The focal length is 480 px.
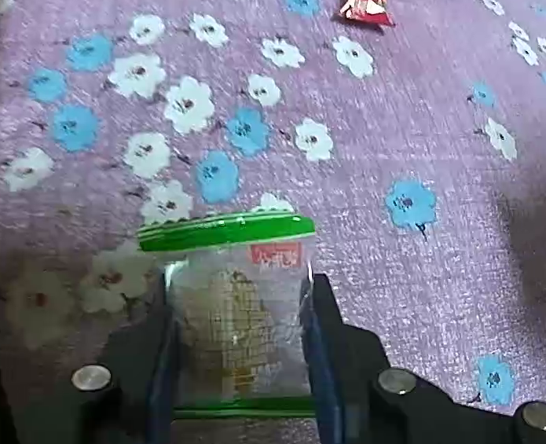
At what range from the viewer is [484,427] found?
7.5 centimetres

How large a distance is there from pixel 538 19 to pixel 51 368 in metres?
0.41

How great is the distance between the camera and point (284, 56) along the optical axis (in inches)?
8.51

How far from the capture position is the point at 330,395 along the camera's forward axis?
8.3 cm

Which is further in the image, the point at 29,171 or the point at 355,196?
the point at 355,196

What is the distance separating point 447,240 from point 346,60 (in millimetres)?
101

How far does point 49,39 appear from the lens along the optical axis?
0.18 metres

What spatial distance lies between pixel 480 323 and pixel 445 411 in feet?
0.41

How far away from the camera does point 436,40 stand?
263 millimetres

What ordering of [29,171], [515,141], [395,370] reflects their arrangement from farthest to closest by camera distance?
[515,141], [29,171], [395,370]

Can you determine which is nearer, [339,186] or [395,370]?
[395,370]

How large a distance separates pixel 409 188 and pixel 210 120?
0.295 feet

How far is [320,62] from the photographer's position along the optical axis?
0.22 m

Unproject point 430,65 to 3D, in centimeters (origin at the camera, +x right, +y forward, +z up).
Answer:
(8.9, 24.9, 8.5)

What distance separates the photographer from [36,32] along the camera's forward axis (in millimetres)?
181

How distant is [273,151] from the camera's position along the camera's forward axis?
0.624 ft

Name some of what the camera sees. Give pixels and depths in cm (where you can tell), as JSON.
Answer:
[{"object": "table", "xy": [404, 123], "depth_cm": 22.1}, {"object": "small clear snack packet", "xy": [235, 320]}]

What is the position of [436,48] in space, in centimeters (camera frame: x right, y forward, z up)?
(9.8, 25.9, 9.9)
